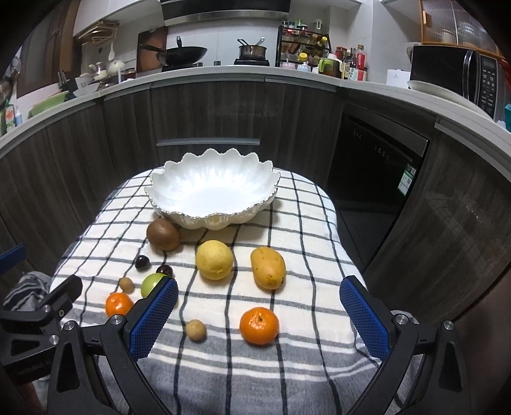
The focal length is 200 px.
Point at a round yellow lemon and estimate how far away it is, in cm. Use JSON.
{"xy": [213, 257], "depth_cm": 25.7}
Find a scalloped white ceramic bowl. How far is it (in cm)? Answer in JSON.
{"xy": [211, 191], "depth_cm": 46.7}
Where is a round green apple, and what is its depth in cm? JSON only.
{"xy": [151, 280], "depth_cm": 22.1}
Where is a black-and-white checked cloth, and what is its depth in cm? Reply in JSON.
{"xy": [316, 368], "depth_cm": 18.3}
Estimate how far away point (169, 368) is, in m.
0.168
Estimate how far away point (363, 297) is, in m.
0.081
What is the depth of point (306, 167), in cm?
105.2
